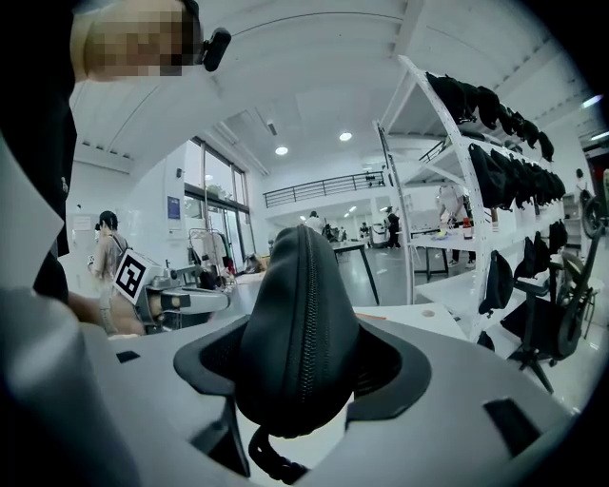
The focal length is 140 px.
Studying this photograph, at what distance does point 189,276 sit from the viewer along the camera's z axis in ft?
7.59

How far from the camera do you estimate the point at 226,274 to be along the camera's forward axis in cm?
324.8

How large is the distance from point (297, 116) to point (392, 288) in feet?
18.23

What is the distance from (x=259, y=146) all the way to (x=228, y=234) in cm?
375.9

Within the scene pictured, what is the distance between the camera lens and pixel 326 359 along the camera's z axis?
6.1 cm

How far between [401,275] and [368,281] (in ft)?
1.94

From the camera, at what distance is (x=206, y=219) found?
3.37 metres

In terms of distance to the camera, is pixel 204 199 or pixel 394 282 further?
pixel 204 199

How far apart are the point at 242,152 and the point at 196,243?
155.77 inches

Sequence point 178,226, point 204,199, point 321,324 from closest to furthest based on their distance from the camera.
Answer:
point 321,324 < point 178,226 < point 204,199

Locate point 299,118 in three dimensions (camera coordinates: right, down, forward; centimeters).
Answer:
(-11.0, -431.5, 399.2)

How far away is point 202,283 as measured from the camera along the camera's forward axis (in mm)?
2661

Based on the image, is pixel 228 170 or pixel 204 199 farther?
pixel 228 170

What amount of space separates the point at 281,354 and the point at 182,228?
3364 mm

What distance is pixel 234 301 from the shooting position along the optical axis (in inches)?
93.88

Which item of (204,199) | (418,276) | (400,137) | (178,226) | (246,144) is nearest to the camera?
(400,137)

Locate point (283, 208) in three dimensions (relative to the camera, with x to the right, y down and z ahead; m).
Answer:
(-0.860, -1.546, 6.197)

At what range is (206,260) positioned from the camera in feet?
9.36

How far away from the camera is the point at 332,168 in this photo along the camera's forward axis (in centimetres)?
596.0

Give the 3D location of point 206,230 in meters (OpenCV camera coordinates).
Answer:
(-2.345, -0.319, 3.128)

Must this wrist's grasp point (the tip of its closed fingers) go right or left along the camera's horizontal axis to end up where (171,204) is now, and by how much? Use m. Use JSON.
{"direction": "left", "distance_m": 2.552}

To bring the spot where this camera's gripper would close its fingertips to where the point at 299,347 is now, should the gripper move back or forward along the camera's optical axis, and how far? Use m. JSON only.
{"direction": "back", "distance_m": 0.042}

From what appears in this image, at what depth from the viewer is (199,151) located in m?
3.22

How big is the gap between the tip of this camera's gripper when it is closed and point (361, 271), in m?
3.13

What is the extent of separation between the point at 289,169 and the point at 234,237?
154.37 inches

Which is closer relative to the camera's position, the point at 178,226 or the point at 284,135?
the point at 178,226

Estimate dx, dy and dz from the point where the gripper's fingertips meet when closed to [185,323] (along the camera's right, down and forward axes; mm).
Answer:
(-178, 74, 63)
